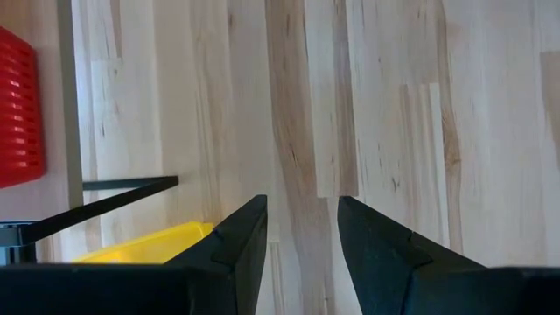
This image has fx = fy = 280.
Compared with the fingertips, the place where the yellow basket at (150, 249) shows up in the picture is lower.
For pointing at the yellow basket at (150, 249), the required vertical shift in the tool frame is down.
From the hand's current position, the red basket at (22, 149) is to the left.
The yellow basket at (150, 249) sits 29.3 cm from the gripper's fingertips.
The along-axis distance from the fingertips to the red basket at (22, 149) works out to 6.7 cm.
